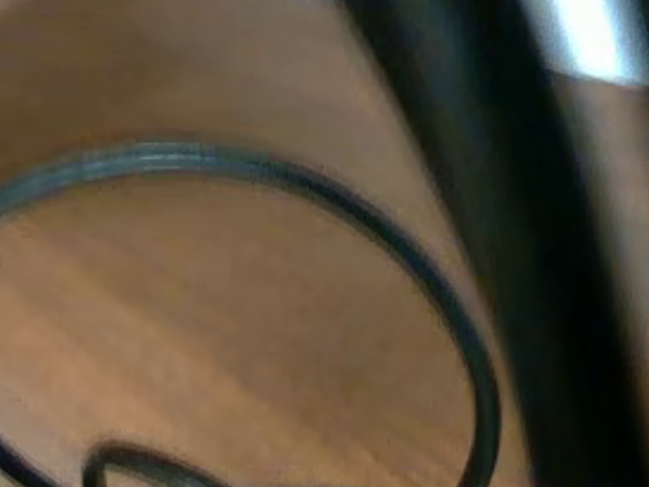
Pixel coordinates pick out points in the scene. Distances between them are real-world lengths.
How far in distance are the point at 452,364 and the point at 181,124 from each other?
0.378m

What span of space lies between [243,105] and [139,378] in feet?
1.044

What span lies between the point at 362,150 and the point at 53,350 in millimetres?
300

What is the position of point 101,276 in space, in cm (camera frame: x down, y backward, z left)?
(2.6, -60.7, 17.4)

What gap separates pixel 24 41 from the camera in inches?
35.82

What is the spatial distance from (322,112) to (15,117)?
12.61 inches

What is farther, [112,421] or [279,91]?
[279,91]

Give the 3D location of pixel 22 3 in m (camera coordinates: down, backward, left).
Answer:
(-0.299, -0.983, 0.376)

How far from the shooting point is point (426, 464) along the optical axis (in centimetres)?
44.9

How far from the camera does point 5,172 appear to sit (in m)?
0.727

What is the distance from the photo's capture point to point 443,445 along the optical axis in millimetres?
456

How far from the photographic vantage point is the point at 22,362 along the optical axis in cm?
55.5

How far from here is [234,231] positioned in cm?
62.0

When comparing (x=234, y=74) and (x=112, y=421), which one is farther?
(x=234, y=74)

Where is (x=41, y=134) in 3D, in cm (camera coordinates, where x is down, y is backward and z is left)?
(-10.6, -76.5, 27.6)

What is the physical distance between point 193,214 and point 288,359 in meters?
0.180

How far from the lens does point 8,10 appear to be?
0.972 m

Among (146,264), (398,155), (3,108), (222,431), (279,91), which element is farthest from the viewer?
(3,108)

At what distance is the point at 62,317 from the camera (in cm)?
58.1

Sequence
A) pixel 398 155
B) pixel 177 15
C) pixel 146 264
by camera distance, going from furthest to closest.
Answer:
pixel 177 15 > pixel 398 155 > pixel 146 264

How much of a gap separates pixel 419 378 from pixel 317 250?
143mm

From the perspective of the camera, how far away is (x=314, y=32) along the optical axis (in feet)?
2.714
